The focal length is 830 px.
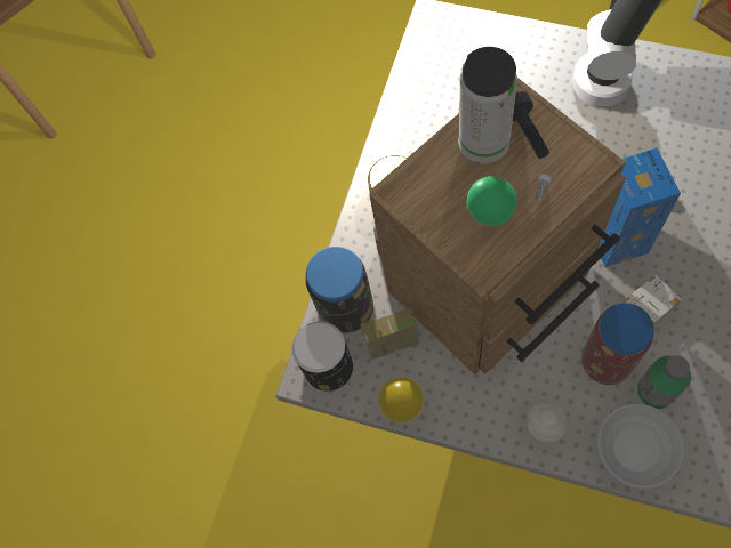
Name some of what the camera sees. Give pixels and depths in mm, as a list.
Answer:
- jar [487, 104]: 869 mm
- box [641, 207]: 1086 mm
- ball [401, 400]: 1147 mm
- bottle [665, 381]: 1086 mm

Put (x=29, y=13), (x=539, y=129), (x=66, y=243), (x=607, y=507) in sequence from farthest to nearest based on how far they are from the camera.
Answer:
(x=29, y=13), (x=66, y=243), (x=607, y=507), (x=539, y=129)

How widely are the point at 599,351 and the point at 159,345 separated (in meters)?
1.371

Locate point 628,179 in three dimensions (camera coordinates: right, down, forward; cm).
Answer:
(35.4, -12.7, 109.8)

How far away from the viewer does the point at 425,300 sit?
113.7 centimetres

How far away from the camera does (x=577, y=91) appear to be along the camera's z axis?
137.5 cm

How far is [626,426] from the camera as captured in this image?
45.72 inches

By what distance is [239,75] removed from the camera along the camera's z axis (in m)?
2.477

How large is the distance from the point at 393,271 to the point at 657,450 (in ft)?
1.471

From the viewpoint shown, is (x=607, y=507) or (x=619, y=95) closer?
(x=619, y=95)

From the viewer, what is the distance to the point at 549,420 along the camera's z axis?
1125 mm

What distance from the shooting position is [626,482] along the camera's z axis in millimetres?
1105

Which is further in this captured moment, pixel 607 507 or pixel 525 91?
pixel 607 507

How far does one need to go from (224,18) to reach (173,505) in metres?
1.455

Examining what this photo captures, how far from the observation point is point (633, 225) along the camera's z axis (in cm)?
113.8

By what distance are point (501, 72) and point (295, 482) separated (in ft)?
4.534

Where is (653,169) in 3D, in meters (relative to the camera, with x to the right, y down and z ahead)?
(0.389, -0.141, 1.101)

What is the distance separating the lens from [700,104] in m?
1.358
